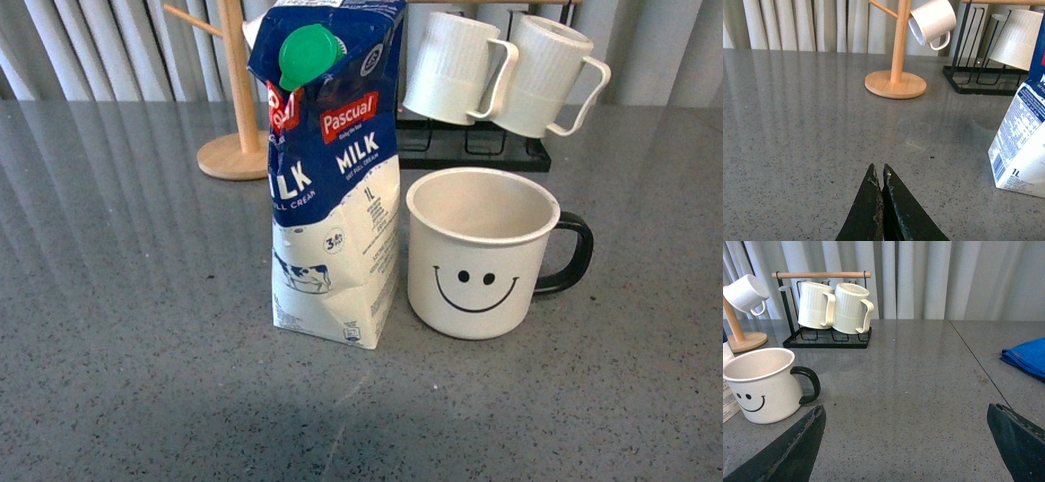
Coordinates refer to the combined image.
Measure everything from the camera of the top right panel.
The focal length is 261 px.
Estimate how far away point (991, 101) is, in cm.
51.3
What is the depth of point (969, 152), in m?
0.362
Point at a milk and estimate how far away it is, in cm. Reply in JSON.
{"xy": [1030, 116], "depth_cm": 27.3}
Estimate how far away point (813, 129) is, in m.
0.405
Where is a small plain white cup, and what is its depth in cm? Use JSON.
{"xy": [933, 20], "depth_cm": 46.3}
